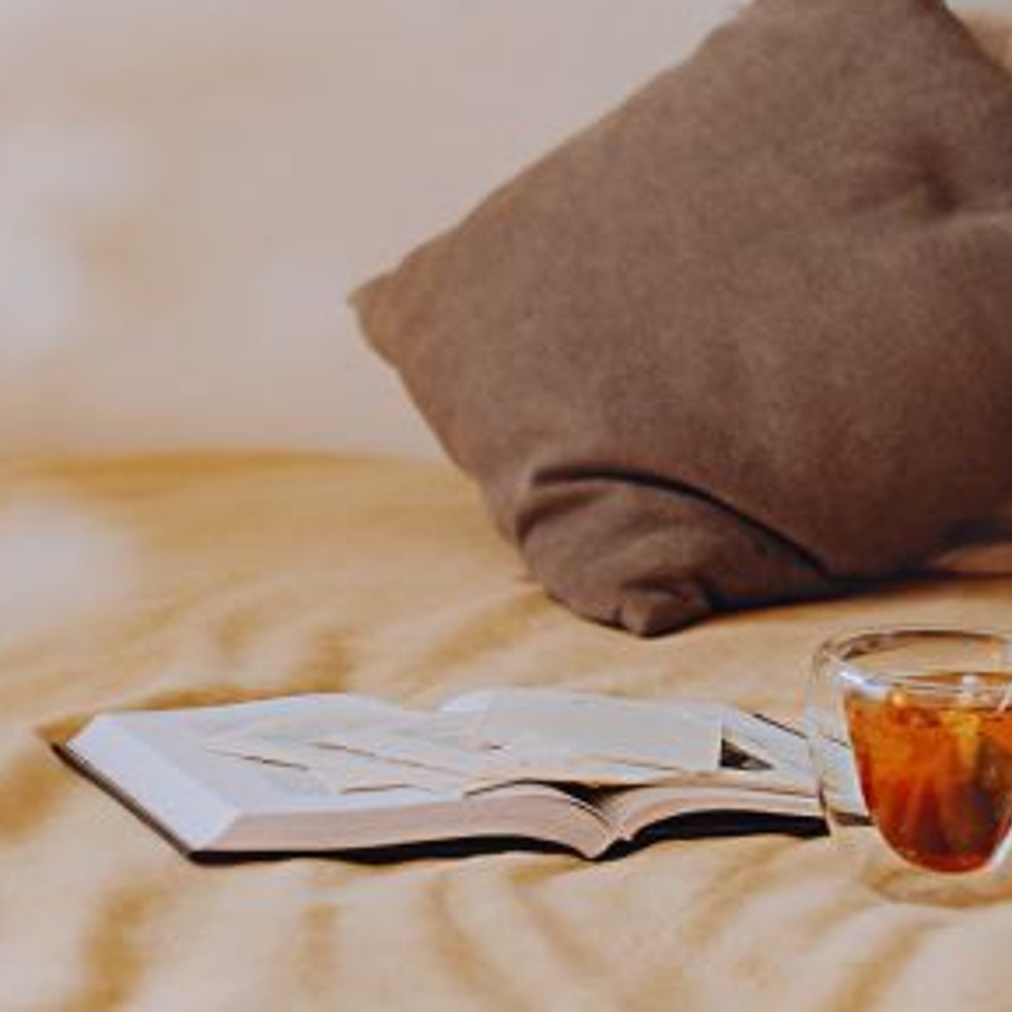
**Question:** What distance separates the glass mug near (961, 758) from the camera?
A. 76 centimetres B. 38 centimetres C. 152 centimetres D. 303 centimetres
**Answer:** C.

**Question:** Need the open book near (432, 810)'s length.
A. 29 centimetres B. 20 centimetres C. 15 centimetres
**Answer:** A.

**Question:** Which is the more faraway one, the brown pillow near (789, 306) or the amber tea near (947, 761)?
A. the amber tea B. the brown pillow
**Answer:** B.

